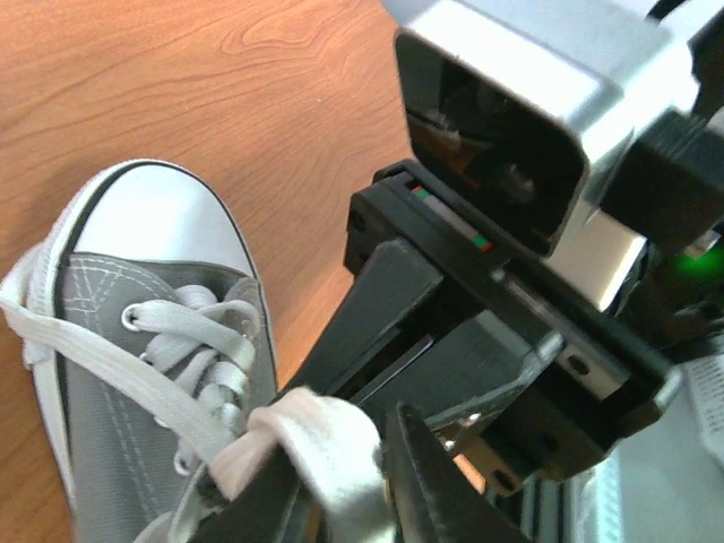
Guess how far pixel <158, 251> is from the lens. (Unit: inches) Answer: Roughly 6.3 inches
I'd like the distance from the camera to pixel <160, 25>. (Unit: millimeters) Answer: Roughly 274 millimeters
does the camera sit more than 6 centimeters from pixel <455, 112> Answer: Yes
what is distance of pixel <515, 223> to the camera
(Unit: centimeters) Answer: Roughly 9.0 centimeters
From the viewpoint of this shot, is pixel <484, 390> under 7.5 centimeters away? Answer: No
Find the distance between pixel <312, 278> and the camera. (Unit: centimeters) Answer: Roughly 26.6 centimeters
